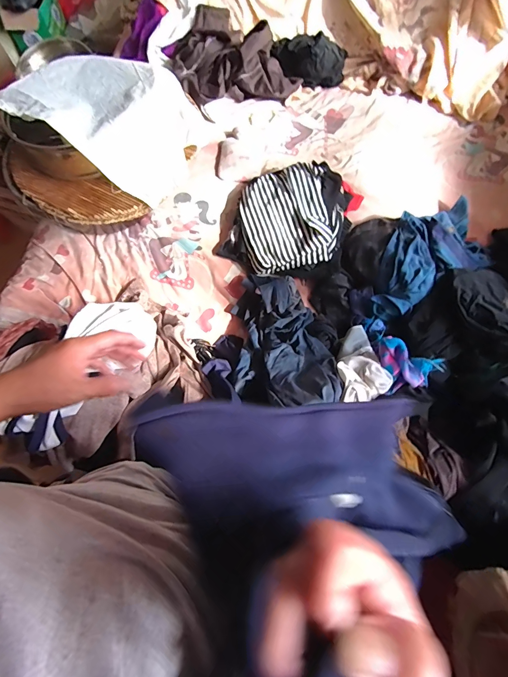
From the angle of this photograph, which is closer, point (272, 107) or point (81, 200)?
point (81, 200)

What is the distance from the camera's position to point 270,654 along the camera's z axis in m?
0.13

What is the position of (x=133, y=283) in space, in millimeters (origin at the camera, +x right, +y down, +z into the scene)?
(-333, -152, 964)

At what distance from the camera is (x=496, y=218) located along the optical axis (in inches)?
39.40

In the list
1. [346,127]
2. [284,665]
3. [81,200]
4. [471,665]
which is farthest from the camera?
[346,127]

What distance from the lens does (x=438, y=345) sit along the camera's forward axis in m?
0.78

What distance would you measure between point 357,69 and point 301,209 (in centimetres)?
69.5

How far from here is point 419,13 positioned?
43.40 inches

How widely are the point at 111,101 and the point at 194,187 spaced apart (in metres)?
0.31

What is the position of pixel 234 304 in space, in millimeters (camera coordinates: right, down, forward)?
(-53, -93, 942)

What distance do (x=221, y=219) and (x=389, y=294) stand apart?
533 mm

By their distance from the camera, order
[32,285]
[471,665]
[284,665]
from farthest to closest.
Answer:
[32,285] → [471,665] → [284,665]

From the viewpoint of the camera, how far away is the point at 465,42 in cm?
108.4

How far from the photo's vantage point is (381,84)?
118.4cm

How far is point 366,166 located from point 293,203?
12.97 inches

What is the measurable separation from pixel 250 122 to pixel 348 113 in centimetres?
32.9

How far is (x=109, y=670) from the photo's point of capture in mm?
184

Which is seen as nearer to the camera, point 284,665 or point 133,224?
point 284,665

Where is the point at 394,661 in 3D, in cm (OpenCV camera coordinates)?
(5.0, 11.5, 12.4)

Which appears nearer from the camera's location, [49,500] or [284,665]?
[284,665]

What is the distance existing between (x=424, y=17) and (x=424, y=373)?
1164 mm

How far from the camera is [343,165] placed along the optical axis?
109.1 cm

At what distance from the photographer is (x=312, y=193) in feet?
3.05
